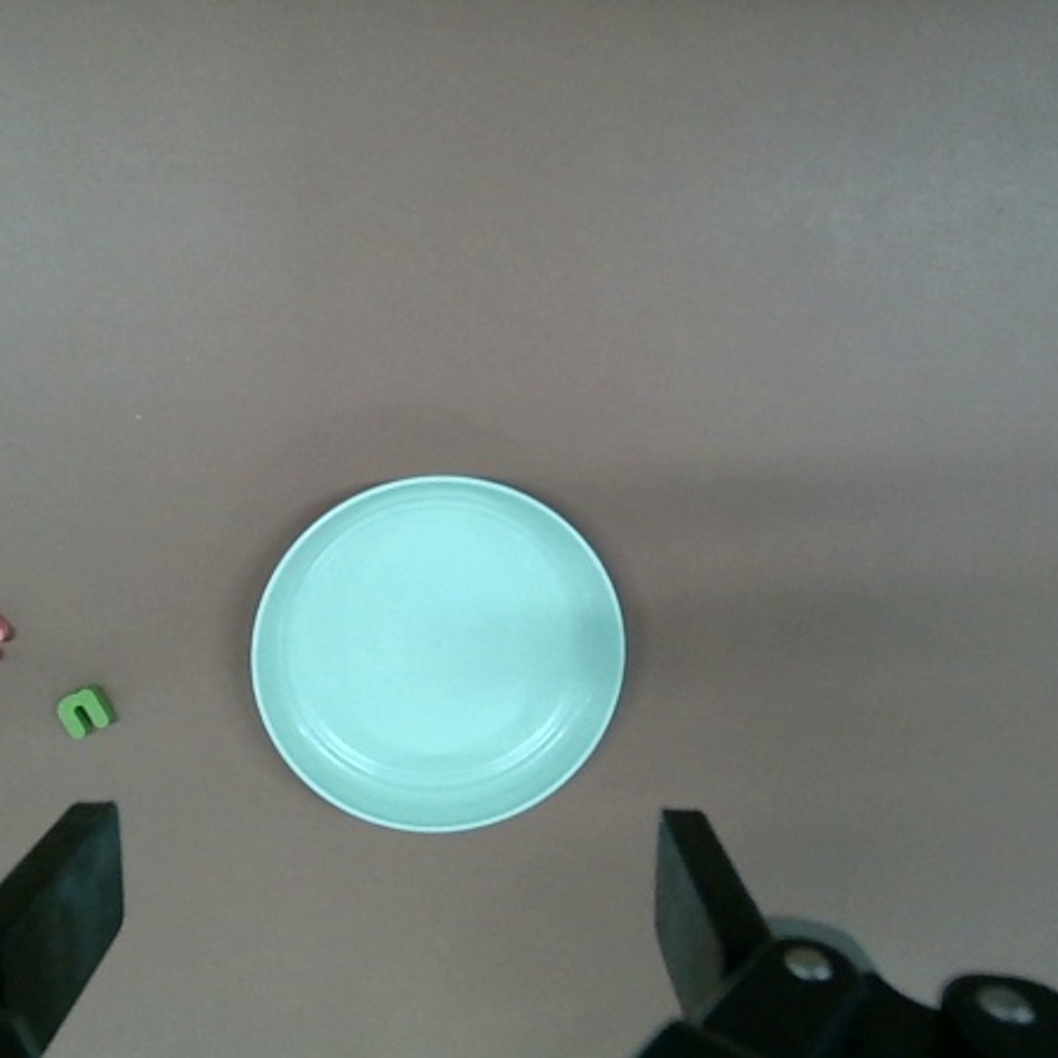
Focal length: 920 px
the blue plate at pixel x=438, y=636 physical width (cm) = 20
